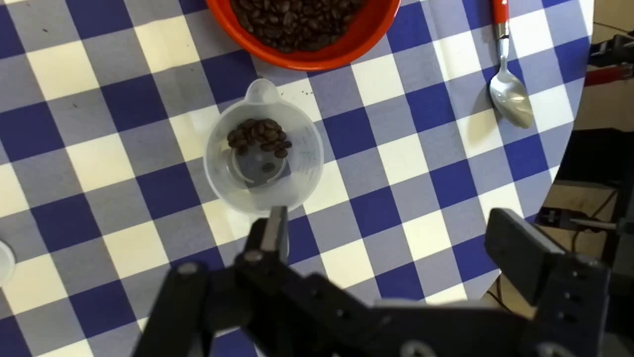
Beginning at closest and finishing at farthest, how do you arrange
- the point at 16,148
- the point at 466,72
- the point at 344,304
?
the point at 344,304
the point at 16,148
the point at 466,72

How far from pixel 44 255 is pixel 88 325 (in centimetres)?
7.2

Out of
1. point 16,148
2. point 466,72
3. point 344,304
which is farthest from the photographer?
point 466,72

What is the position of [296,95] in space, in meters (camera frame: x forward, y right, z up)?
(0.343, -0.020, 0.078)

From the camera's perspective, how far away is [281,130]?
0.338 meters

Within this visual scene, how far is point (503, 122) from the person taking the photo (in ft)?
1.251

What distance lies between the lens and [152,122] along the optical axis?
1.058 ft

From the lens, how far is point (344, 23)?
0.332 m

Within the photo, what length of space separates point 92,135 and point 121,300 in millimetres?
148

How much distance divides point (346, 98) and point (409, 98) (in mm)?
64

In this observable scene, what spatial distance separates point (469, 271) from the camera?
381 millimetres

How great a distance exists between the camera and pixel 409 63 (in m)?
0.362

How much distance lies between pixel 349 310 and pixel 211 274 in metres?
0.047

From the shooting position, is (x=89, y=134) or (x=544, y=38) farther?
(x=544, y=38)

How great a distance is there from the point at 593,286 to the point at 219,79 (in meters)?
0.308

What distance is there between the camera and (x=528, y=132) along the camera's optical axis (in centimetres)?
38.7

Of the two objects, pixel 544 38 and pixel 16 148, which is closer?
pixel 16 148

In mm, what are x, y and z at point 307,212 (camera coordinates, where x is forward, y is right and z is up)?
(349, -9, -33)

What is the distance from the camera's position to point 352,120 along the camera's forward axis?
0.354 meters

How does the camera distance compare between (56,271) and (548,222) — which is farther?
(548,222)

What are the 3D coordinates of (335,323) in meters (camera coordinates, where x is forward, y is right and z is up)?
(0.083, 0.004, -0.033)

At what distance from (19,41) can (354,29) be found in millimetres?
283

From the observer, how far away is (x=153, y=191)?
325 millimetres
